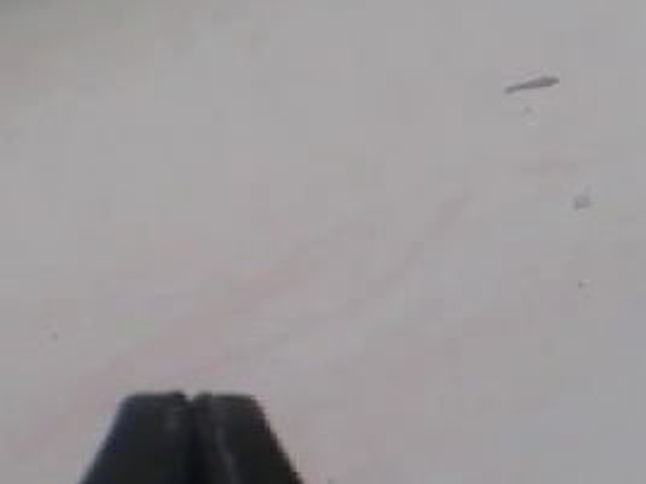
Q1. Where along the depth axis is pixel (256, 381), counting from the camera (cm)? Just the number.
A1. 29.5

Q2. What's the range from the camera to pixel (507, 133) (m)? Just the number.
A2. 0.309

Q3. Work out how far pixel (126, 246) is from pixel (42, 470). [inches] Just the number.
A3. 2.3

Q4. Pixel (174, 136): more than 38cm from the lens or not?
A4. no

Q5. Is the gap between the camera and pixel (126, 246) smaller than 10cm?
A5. no

